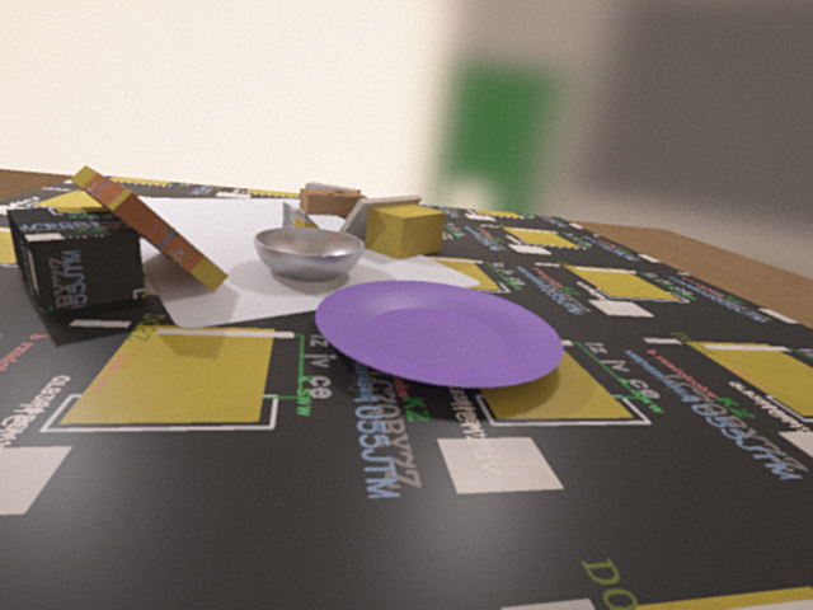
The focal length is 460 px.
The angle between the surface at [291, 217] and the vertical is 0 deg.
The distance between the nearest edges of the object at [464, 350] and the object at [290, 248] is 4.0 cm.
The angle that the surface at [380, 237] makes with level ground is 90 deg.
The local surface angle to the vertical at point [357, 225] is 35 deg.
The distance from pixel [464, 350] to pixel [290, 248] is 30.6 cm.
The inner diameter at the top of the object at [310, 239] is 12.7 cm.
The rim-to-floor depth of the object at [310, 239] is 3.8 cm.
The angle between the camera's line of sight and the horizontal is 21 deg.
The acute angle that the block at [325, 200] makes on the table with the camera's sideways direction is 25 deg.
